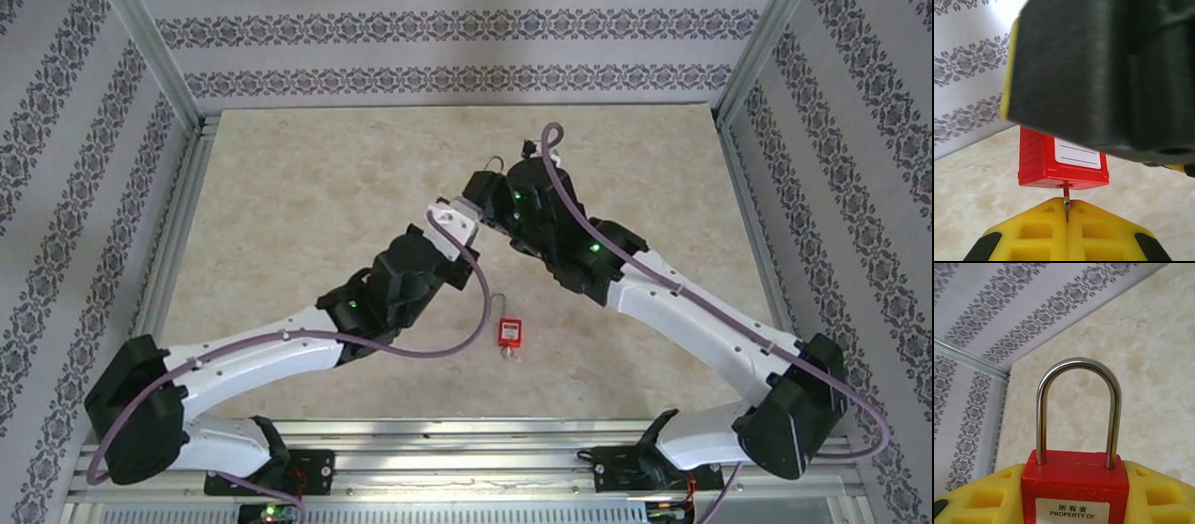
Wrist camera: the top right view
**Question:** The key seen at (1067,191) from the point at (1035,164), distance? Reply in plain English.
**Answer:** Estimated: 0.8in.

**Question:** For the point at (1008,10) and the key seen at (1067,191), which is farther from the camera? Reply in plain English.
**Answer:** It would be the point at (1008,10).

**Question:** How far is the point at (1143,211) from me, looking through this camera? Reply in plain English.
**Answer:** 14.0in or so.

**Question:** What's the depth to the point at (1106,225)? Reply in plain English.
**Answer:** 2.8in.

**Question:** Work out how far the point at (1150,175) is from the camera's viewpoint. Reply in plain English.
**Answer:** Looks like 16.1in.

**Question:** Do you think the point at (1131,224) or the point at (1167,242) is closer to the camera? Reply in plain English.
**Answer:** The point at (1131,224), it seems.

